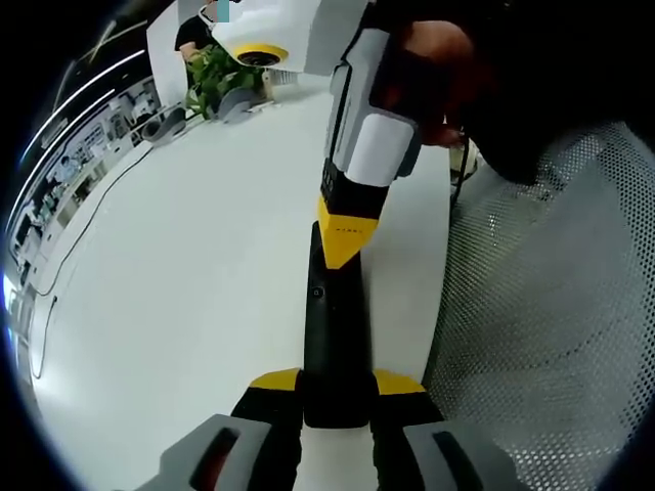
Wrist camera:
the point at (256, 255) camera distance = 17.4cm
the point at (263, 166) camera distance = 25.4cm
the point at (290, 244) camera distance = 17.9cm
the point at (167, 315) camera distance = 14.1cm
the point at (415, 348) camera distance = 13.0cm
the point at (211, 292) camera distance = 15.5cm
